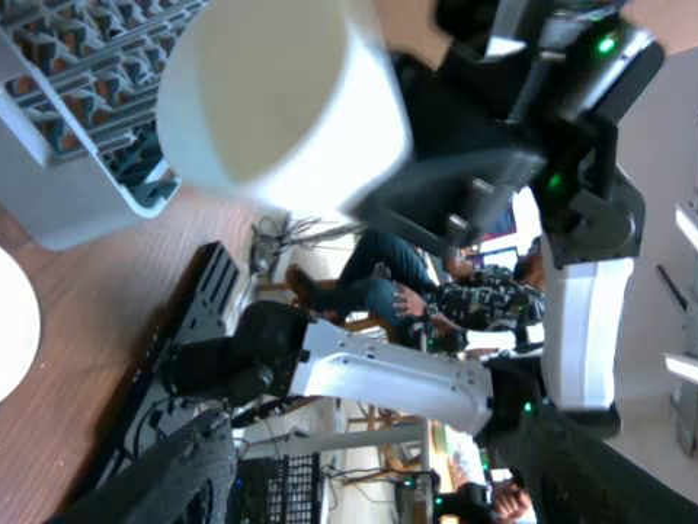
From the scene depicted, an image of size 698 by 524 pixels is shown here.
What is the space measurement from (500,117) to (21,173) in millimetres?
351

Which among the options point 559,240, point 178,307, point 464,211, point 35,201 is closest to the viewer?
point 464,211

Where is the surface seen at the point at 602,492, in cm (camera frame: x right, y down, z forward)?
(3.3, 3.0, 5.9)

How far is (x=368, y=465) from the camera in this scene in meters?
2.712

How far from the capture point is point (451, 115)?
0.731 ft

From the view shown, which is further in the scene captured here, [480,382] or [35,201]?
[480,382]

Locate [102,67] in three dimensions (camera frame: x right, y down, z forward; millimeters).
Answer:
(-249, -196, 487)

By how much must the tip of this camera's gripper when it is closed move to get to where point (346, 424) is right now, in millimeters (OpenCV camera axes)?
(-14, 958, 2796)

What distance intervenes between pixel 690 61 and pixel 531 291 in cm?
284.9

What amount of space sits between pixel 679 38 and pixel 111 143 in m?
0.908

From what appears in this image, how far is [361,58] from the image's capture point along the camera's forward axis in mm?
143

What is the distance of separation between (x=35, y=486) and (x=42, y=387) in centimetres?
7.2

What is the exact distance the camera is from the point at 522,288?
1.881 metres

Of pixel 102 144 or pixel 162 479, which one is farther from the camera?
pixel 102 144

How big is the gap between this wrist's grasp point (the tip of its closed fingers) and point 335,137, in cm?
9.2

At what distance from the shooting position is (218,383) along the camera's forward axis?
0.457 m

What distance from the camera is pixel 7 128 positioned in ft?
1.132

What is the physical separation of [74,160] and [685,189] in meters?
4.513

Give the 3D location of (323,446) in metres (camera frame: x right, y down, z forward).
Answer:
(-0.100, 0.742, 1.909)

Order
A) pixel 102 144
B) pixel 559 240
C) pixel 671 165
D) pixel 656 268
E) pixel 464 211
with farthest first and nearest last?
pixel 656 268 > pixel 671 165 > pixel 102 144 > pixel 559 240 > pixel 464 211

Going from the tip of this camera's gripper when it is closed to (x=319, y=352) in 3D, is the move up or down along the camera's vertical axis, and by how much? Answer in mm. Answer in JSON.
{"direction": "down", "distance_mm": 51}

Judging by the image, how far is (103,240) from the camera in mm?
478

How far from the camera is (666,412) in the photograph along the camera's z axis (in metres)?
4.428

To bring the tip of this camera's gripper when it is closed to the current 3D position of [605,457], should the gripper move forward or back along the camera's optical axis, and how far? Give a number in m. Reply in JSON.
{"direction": "back", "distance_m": 0.030}

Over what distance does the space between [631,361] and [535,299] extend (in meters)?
3.401

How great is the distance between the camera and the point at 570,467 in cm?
6.7
